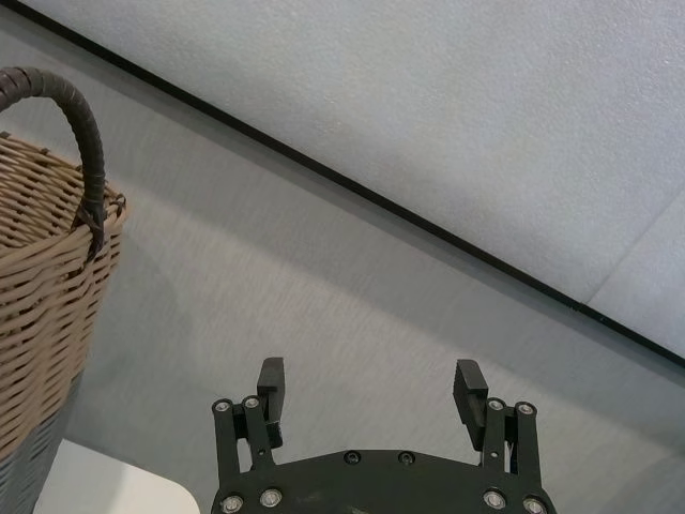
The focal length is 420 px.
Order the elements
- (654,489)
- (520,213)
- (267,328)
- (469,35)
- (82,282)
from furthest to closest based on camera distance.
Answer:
(654,489) → (267,328) → (520,213) → (469,35) → (82,282)

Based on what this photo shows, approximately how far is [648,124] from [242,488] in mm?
530

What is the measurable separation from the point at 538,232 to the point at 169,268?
45.9 cm

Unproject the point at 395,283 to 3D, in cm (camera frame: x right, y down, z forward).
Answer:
(6.9, 3.1, 55.0)

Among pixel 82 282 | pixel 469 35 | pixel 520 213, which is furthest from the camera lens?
pixel 520 213

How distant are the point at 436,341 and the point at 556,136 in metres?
0.295

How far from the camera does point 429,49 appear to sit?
1.397 ft

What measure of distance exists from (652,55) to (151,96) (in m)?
0.527

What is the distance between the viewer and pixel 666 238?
498mm

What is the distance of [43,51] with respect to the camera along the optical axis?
1.483 feet

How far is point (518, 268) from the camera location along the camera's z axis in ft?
1.701

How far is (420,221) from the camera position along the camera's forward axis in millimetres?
490

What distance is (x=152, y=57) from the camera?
43.3 centimetres

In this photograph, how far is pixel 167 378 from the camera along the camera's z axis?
0.601 m

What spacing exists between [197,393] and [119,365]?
115 mm

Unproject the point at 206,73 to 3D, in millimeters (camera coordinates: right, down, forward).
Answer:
(-143, -194, 439)

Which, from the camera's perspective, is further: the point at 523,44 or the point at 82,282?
the point at 523,44

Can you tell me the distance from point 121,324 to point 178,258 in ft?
0.433

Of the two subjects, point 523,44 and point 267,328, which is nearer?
point 523,44

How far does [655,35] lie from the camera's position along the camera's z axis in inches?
16.25

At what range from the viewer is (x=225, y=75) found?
1.441 feet

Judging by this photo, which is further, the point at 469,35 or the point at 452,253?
the point at 452,253

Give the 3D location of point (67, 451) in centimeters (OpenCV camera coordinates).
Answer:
(-31.4, 21.9, 47.7)
